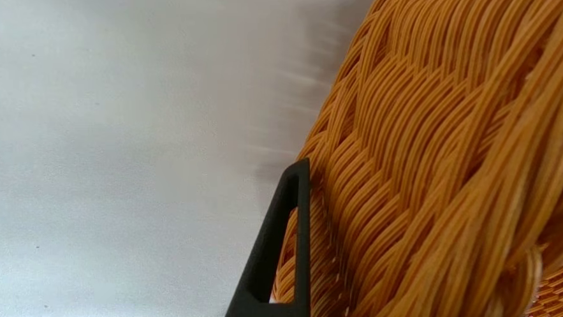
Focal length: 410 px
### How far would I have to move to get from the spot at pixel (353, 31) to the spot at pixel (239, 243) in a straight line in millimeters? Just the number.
101

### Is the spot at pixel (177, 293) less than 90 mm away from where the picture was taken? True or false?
false

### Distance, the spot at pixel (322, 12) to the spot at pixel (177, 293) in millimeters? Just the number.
136

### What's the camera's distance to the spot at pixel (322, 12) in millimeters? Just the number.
142

